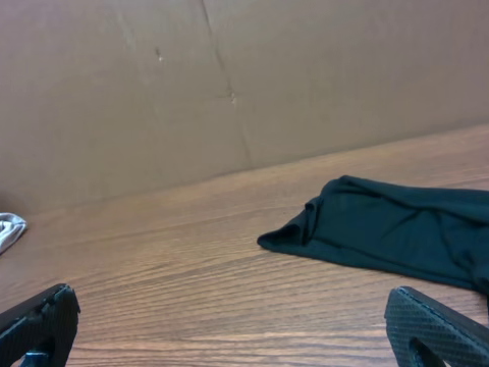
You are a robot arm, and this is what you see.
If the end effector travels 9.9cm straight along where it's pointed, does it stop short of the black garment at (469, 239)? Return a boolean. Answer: true
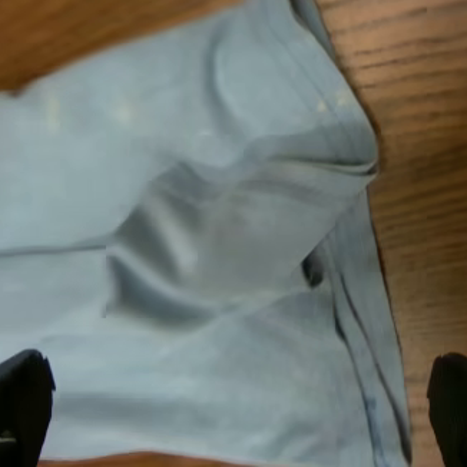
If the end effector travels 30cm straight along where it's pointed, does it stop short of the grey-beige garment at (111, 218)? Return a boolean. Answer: false
